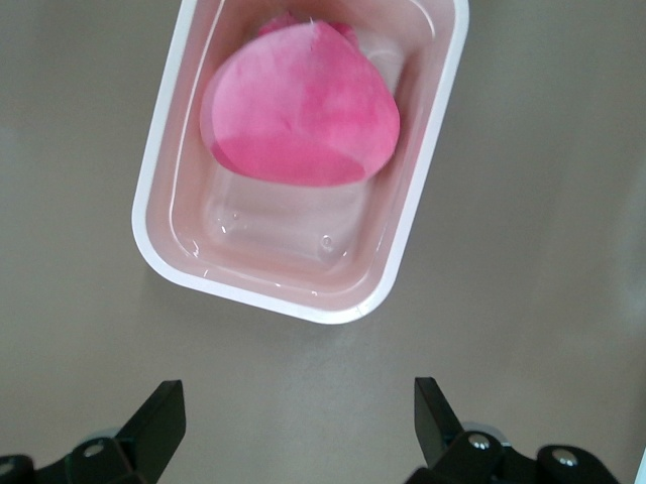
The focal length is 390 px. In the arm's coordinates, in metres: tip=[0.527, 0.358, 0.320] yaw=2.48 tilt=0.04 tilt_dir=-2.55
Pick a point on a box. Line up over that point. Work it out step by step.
Box: pixel (306, 252)
Where the gripper would land: (309, 284)
Offset right in the image ~ -0.004 m
Offset up in the image ~ 0.027 m
Image right, in the arm's axes = (cos(yaw), sin(yaw)) = (cos(2.48), sin(2.48)) = (-0.789, 0.614)
Image up, in the arm's axes = (-sin(yaw), cos(yaw)) = (-0.614, -0.789)
Move = offset right * image right + offset up * image up = -0.004 * (-0.789, 0.614) + 0.027 * (-0.614, -0.789) = (-0.013, -0.024) m
New position = tip + move = (0.527, 0.358) + (-0.013, -0.024) = (0.514, 0.334) m
Distance to move = sqrt((-0.013)**2 + (-0.024)**2) = 0.027 m
Already lined up (within 0.02 m)? 0.027 >= 0.02, so no
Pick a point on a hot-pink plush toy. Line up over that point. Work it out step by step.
Hot-pink plush toy: pixel (299, 110)
Where the gripper would land: (309, 284)
Offset right in the image ~ -0.004 m
Offset up in the image ~ 0.159 m
Image right, in the arm's axes = (cos(yaw), sin(yaw)) = (cos(2.48), sin(2.48)) = (-0.789, 0.614)
Image up, in the arm's axes = (-sin(yaw), cos(yaw)) = (-0.614, -0.789)
Move = offset right * image right + offset up * image up = -0.004 * (-0.789, 0.614) + 0.159 * (-0.614, -0.789) = (-0.094, -0.128) m
New position = tip + move = (0.527, 0.358) + (-0.094, -0.128) = (0.433, 0.230) m
Distance to move = sqrt((-0.094)**2 + (-0.128)**2) = 0.159 m
Already lined up (within 0.02 m)? 0.159 >= 0.02, so no
